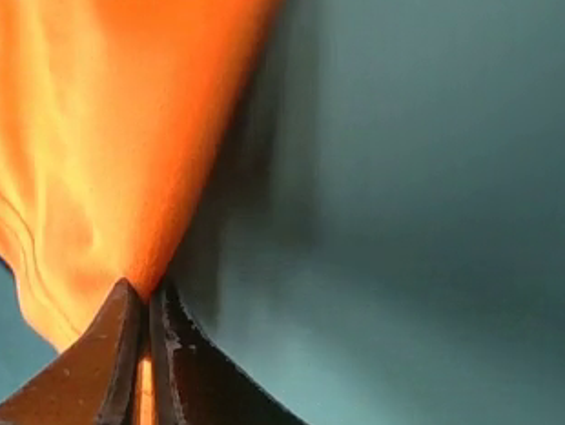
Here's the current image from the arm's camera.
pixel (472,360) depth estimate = 0.12 m
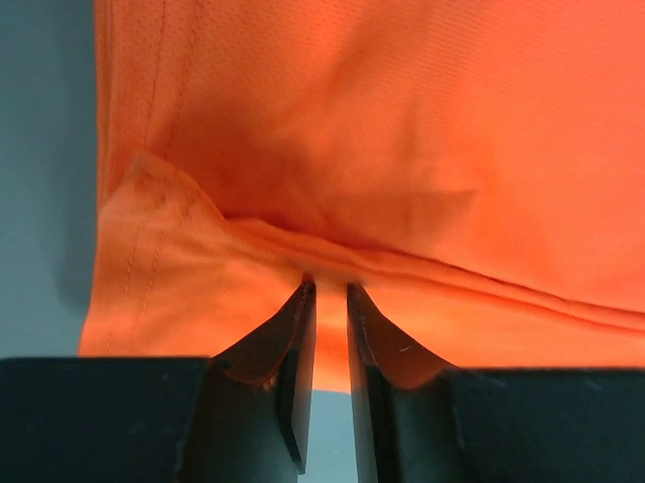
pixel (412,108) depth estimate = 0.11 m
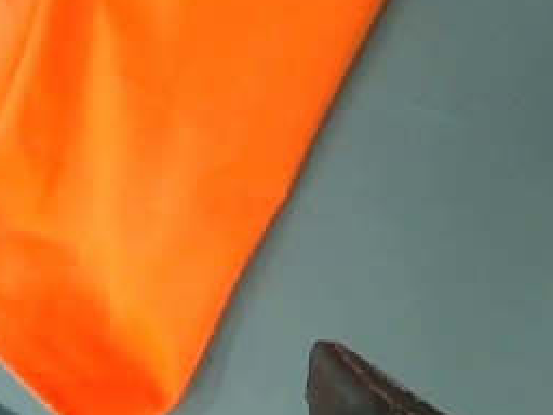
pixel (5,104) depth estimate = 0.29 m
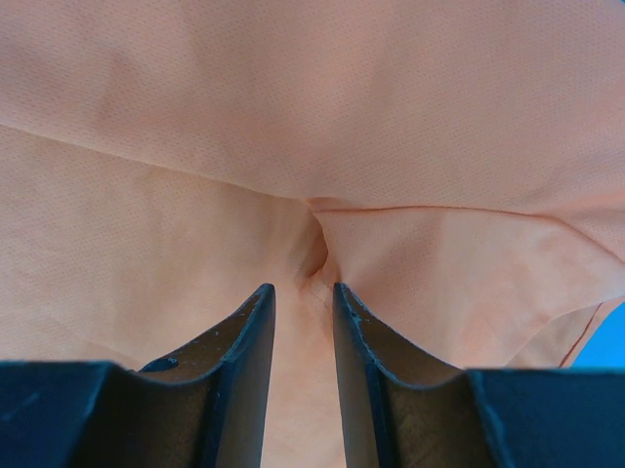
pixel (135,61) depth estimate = 0.12 m
